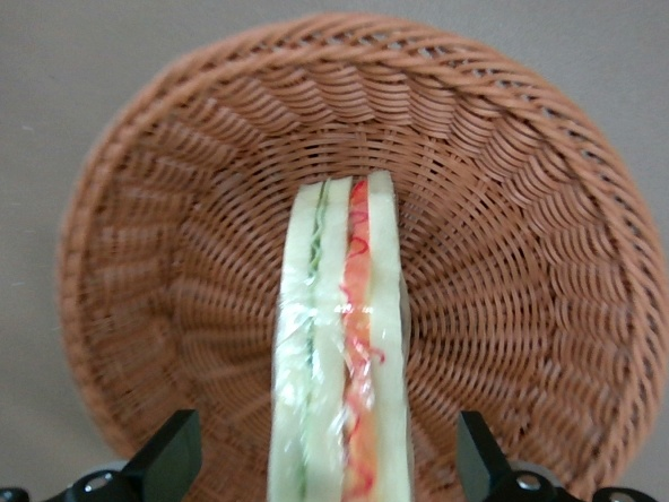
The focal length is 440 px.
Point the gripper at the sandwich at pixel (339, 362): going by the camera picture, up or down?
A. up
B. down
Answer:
A
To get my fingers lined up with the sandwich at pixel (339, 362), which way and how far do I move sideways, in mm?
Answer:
right 3 millimeters
